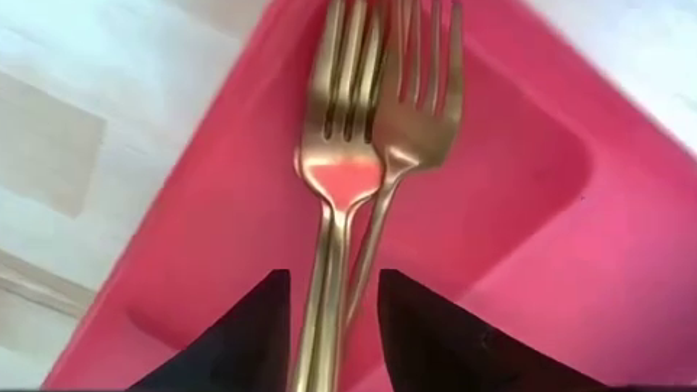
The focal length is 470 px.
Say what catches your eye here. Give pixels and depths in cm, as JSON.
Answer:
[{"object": "red rectangular bin", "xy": [535, 248], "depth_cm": 18.3}]

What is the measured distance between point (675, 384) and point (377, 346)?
5.12 inches

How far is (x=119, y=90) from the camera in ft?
0.492

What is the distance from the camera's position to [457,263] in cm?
18.5

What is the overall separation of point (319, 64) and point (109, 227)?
0.105 meters

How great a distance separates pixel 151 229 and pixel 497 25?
0.454 feet

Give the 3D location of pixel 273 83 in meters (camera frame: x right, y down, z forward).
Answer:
(-0.024, -0.036, 0.151)

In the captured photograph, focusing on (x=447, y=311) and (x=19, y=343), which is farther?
(x=19, y=343)

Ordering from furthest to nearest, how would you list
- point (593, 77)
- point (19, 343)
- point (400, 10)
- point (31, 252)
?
1. point (19, 343)
2. point (31, 252)
3. point (593, 77)
4. point (400, 10)

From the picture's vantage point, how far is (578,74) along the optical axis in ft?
0.506

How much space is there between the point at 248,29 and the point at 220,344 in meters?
0.107

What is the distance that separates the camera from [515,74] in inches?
6.05

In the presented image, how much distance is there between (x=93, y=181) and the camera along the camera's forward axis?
16.4 cm

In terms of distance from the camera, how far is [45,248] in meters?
0.176

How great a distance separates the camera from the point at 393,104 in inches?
5.30

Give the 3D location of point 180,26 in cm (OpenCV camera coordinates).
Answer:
(-5.2, -5.2, 14.2)

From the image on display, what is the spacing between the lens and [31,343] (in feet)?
0.656

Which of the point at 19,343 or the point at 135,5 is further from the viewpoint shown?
the point at 19,343
